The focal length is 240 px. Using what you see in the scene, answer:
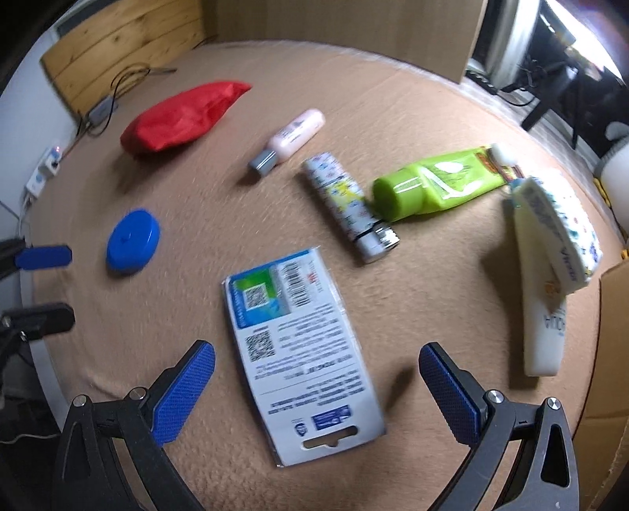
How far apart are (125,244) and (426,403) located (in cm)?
21.3

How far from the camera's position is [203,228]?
15.1cm

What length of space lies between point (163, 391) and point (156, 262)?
0.354ft

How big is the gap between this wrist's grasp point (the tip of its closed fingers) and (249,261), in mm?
60

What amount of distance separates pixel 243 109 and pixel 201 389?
0.810 ft

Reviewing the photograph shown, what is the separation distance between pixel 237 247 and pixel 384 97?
0.702ft

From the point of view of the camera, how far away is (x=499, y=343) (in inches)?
4.47

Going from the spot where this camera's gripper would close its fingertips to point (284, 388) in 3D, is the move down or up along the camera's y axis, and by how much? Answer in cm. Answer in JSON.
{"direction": "down", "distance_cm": 1.8}

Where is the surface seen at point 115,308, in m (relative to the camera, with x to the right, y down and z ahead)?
(-0.148, 0.026, 0.134)

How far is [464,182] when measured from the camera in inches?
5.43

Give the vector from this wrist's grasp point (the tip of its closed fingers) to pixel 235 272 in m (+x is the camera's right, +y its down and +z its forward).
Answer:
(-0.048, -0.036, 0.009)

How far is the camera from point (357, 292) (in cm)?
13.1

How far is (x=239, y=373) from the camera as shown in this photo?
118 mm

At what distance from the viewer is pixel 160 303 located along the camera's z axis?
13.4 centimetres

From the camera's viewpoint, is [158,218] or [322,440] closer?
[322,440]

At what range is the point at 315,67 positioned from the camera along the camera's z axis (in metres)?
0.233

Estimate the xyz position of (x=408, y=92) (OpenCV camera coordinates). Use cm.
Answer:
(10.4, -20.3, 20.3)

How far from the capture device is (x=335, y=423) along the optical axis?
0.098m

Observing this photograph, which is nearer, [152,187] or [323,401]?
[323,401]

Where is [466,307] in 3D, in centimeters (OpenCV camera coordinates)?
(9.0, 2.0, 12.3)

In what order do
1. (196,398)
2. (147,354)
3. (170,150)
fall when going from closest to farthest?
(196,398) < (147,354) < (170,150)

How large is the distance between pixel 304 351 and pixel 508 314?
0.130m

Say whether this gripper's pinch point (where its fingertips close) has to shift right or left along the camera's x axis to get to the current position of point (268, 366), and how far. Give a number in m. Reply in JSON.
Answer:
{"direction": "left", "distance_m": 0.023}

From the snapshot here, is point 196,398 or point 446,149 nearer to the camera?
point 196,398

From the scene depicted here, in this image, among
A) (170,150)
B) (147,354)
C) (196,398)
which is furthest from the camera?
(170,150)

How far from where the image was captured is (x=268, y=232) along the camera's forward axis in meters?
0.146

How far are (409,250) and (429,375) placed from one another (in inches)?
2.90
